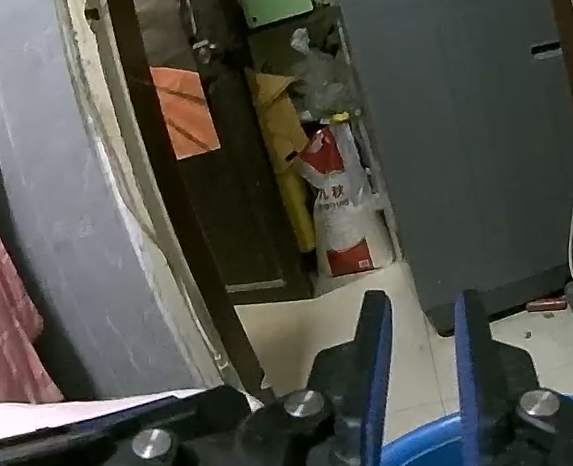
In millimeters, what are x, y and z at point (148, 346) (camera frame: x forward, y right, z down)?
(806, -240, 190)

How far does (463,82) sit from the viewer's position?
0.921 meters

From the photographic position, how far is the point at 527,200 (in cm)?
98.5

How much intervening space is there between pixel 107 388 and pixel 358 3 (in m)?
0.870

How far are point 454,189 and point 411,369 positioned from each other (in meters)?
0.419

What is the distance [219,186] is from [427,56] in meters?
0.832

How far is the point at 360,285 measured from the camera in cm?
156.0

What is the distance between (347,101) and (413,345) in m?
0.850

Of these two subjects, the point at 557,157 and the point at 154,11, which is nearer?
the point at 557,157

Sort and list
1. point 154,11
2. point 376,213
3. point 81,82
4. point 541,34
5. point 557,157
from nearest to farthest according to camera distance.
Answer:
point 81,82, point 541,34, point 557,157, point 154,11, point 376,213

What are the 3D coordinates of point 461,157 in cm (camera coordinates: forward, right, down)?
(97.1, 36.0, -15.6)

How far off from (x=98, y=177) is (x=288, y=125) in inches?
37.82

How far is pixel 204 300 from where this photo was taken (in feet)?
2.687

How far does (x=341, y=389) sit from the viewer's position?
91 mm

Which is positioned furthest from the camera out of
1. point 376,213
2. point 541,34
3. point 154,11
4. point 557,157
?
point 376,213

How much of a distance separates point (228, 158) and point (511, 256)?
0.880 metres

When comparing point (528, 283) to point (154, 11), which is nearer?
point (528, 283)

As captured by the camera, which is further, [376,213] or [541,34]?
[376,213]

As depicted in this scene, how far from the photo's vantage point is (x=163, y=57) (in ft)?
4.773

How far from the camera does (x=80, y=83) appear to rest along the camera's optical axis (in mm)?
669

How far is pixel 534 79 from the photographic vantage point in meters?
0.900

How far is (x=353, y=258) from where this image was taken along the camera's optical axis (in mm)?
1630

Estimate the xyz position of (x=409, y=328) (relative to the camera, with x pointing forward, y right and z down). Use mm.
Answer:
(1237, 307, 247)
